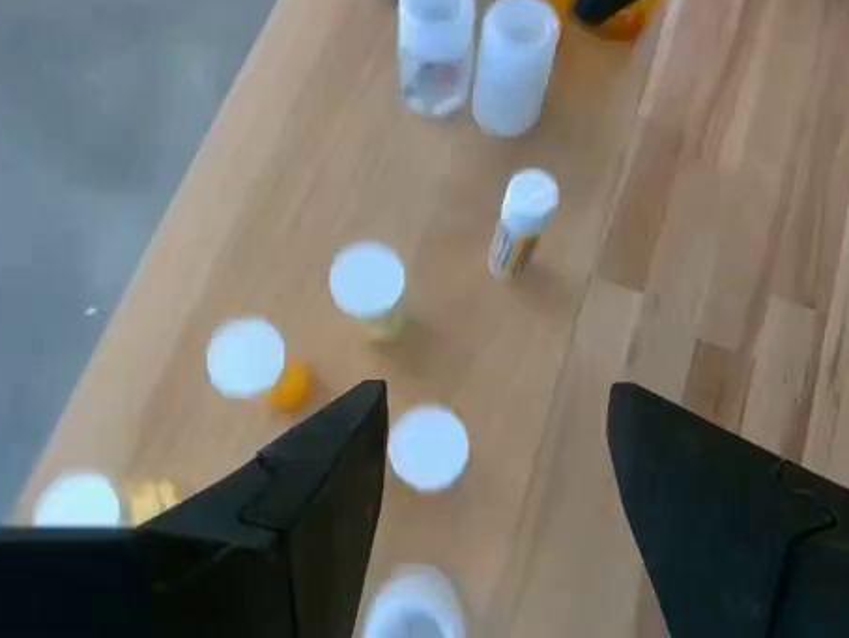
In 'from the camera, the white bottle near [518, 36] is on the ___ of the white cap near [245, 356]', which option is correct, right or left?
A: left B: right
B
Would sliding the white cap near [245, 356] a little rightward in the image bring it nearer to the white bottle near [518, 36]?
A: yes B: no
A
